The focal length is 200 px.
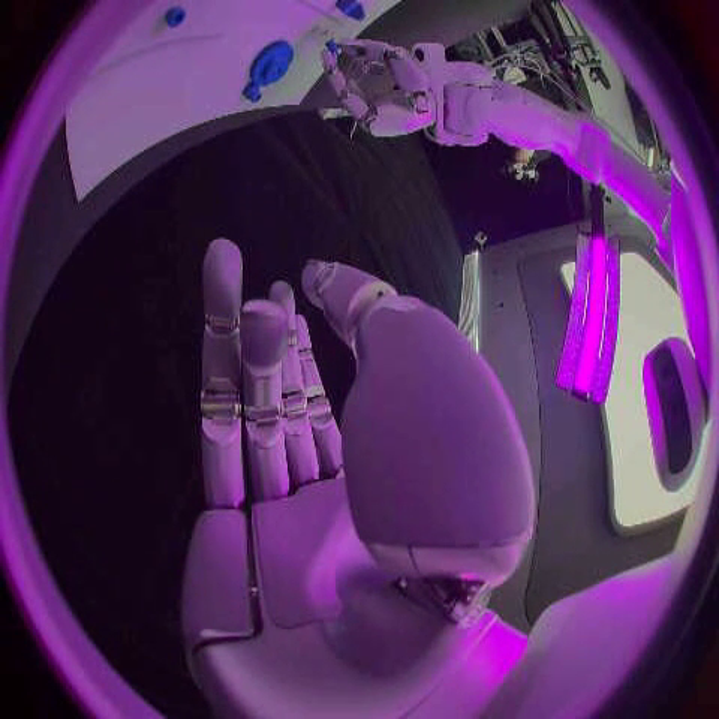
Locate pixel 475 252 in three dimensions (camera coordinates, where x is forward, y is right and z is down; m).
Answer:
(2.422, 1.725, -1.204)

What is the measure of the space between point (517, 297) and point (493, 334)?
0.460m

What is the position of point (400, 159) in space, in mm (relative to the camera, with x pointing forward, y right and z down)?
(1216, 348, -1196)

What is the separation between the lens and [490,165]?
1.600 m

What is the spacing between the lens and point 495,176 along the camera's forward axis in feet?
5.433

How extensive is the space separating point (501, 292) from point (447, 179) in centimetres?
126.5

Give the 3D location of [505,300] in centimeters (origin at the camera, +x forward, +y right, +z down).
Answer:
(175.7, 160.5, -49.0)

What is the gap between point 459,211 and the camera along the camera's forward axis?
2152 millimetres

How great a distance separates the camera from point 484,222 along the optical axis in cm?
209.4

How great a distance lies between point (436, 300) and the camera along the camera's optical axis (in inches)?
59.83

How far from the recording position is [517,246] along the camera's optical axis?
1.909m

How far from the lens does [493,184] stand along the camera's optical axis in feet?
5.682

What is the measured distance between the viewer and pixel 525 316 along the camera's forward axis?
4.967 feet

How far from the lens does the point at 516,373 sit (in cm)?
137.7
